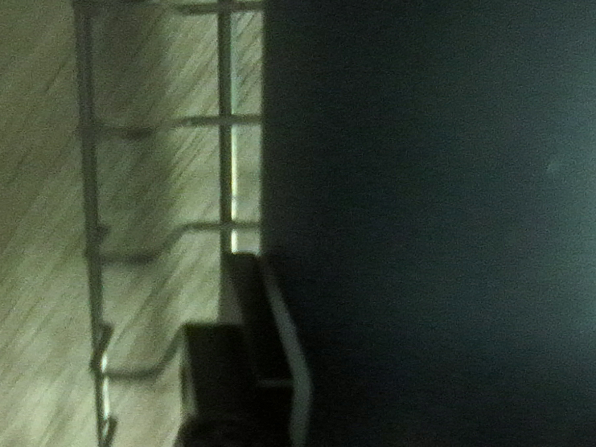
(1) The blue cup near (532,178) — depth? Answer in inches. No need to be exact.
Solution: 4
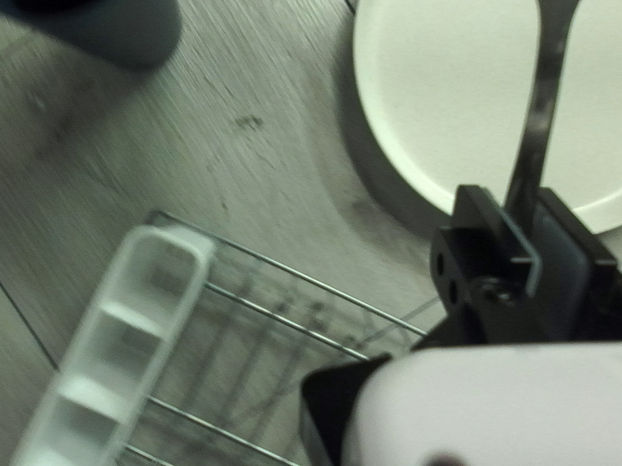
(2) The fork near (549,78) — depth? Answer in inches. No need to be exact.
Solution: 7
